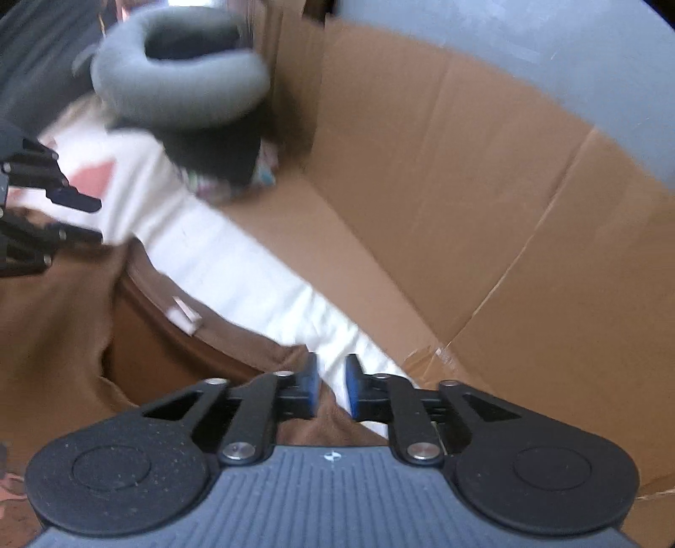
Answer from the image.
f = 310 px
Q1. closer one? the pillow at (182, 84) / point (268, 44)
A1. Closer: the pillow at (182, 84)

